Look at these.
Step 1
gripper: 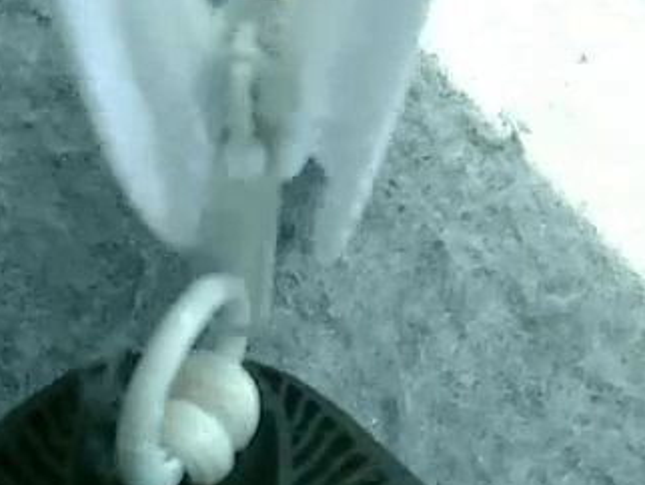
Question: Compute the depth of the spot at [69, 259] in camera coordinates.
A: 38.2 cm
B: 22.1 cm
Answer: B

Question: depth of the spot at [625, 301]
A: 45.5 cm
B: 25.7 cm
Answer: B

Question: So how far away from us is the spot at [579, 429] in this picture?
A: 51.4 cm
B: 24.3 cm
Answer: B

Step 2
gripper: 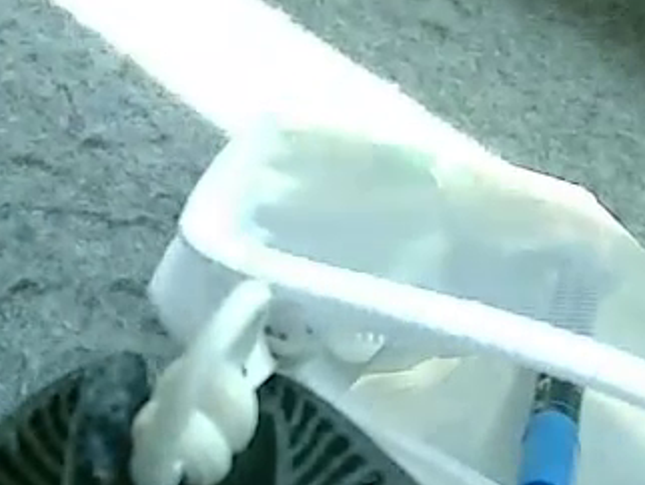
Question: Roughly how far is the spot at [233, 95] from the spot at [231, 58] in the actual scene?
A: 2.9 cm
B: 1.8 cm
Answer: B

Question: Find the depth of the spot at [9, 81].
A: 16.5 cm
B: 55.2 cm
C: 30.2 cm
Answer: C

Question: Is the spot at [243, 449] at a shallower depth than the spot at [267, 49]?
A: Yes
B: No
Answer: A

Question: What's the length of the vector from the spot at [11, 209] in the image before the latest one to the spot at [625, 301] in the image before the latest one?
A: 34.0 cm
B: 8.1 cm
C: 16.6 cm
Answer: C

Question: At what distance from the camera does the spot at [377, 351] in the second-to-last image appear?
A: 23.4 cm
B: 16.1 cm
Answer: A

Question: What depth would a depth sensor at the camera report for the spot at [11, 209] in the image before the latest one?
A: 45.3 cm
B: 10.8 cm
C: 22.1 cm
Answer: C

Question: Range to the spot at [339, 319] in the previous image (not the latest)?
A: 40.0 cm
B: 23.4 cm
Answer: B

